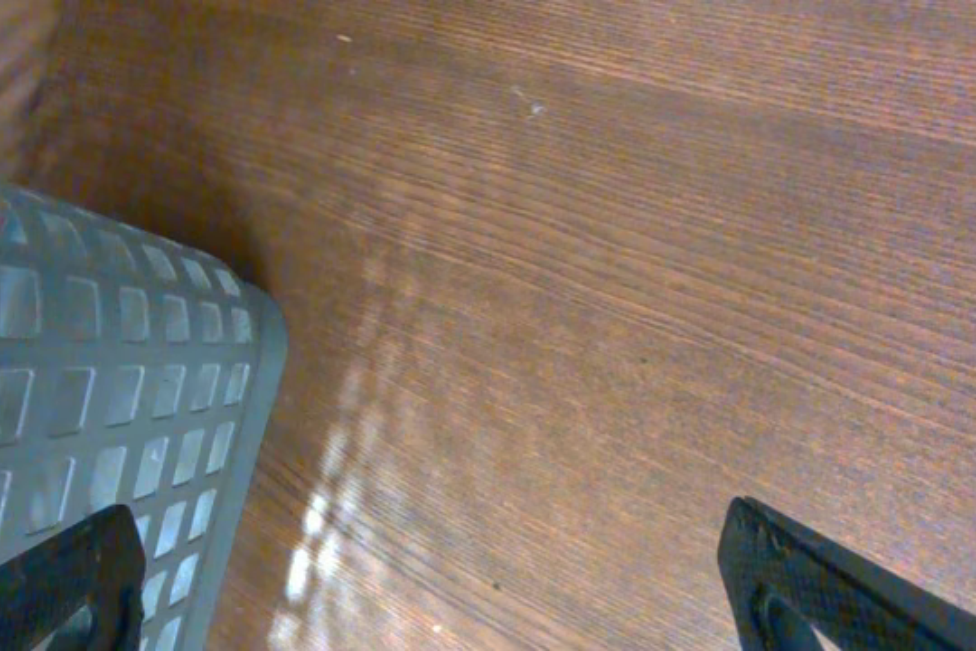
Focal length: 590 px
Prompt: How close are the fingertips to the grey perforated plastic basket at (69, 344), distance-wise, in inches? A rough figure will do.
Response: About 6in from the grey perforated plastic basket at (69, 344).

